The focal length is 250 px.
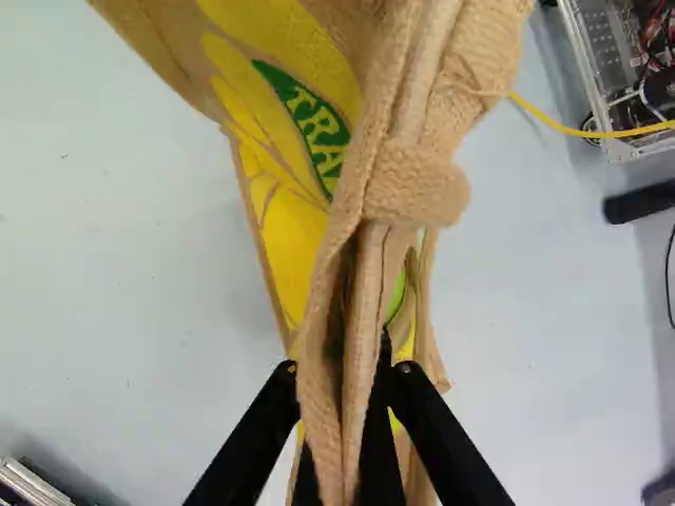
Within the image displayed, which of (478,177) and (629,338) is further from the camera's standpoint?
(629,338)

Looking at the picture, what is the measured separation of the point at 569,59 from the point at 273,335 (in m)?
0.912

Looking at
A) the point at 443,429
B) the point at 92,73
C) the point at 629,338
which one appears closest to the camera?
the point at 443,429

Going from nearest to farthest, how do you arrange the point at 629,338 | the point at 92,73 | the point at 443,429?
the point at 443,429
the point at 92,73
the point at 629,338

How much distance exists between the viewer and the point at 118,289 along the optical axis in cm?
43.3

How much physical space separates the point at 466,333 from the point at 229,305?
49.8cm

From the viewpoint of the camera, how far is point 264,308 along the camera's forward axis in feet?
1.574

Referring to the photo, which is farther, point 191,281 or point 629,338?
point 629,338

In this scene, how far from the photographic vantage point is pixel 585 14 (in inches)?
19.99

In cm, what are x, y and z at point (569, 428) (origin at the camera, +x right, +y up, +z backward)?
(56.3, -42.2, -62.4)

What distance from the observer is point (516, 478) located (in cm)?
60.2

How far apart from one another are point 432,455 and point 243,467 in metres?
0.069

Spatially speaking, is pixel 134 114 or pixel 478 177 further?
pixel 478 177

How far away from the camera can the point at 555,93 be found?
1.872ft

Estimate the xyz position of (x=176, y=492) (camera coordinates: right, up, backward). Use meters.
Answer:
(-0.324, -0.436, -0.462)

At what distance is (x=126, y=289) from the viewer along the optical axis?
17.14 inches

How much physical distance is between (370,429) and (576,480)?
3.143 ft

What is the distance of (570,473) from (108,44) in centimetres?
138.3

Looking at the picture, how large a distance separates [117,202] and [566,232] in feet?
3.065

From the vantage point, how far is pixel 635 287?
0.642 m

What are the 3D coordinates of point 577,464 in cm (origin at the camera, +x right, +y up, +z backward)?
(60.5, -53.1, -63.7)

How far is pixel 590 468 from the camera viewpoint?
0.646 m

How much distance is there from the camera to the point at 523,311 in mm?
582
